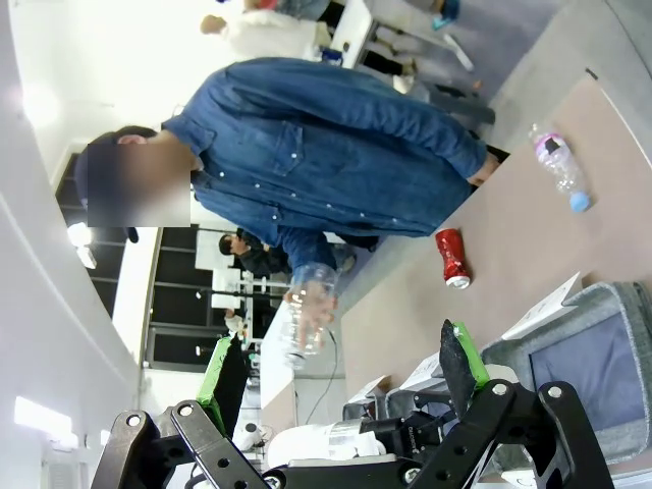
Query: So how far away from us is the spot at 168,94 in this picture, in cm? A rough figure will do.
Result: 386 centimetres
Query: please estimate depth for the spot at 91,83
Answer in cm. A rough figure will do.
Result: 349 centimetres
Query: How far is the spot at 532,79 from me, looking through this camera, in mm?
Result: 1507 millimetres
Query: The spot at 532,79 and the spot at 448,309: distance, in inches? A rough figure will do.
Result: 55 inches
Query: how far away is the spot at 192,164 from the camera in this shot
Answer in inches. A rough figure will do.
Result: 32 inches
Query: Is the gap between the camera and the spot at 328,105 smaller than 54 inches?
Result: yes
